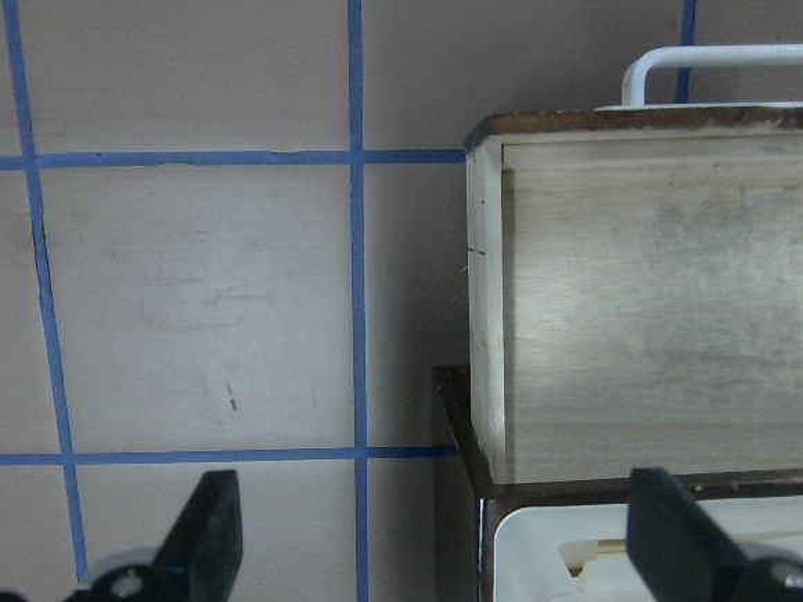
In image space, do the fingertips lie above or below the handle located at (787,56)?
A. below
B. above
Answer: A
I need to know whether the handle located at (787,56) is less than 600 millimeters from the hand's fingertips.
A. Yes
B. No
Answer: A
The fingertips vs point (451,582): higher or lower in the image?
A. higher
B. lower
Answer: A
